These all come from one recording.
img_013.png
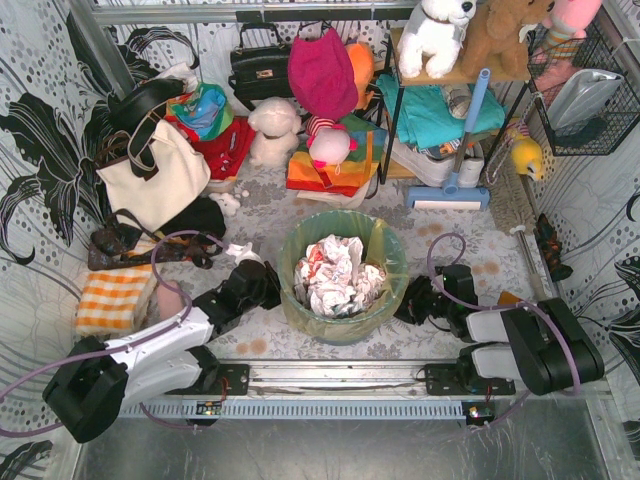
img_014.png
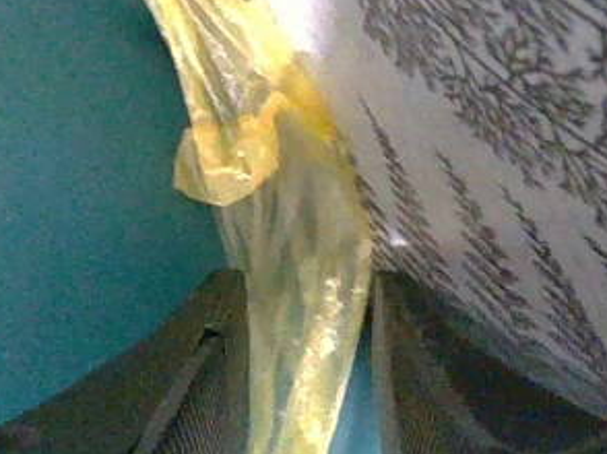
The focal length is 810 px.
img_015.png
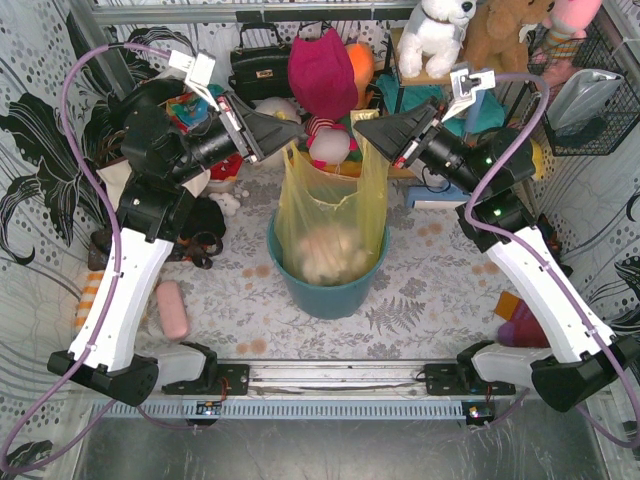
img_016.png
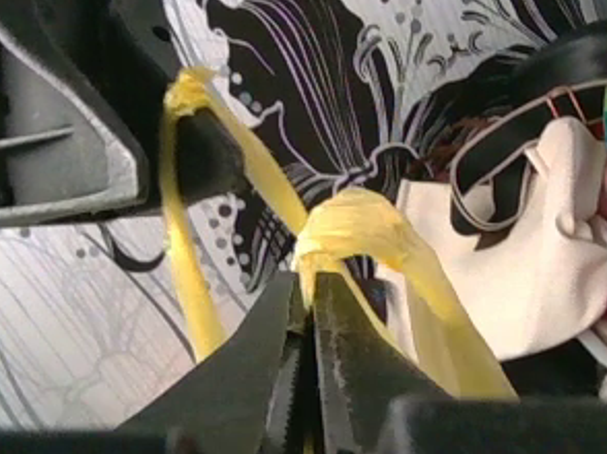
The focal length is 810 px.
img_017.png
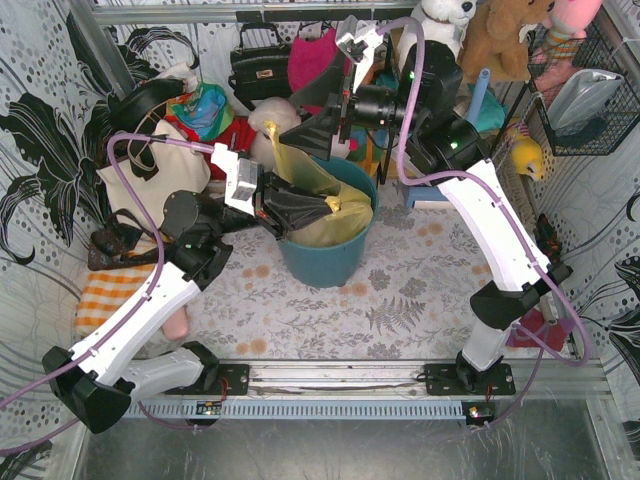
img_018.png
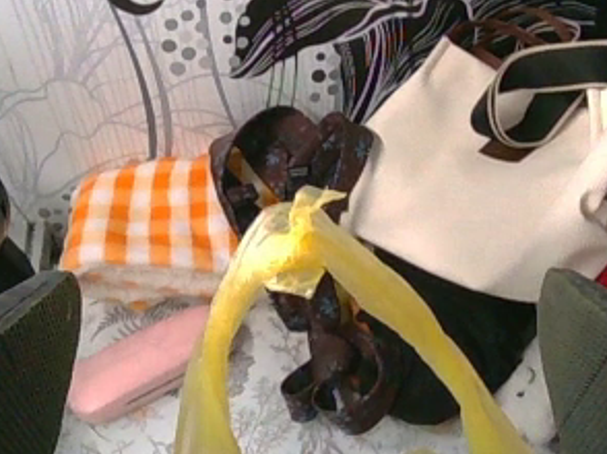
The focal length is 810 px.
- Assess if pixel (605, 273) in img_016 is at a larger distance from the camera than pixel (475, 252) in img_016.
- No.
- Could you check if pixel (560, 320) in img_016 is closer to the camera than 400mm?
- No.
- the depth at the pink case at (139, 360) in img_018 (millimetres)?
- Approx. 736mm.
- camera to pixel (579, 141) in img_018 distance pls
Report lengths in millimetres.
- Approx. 661mm.
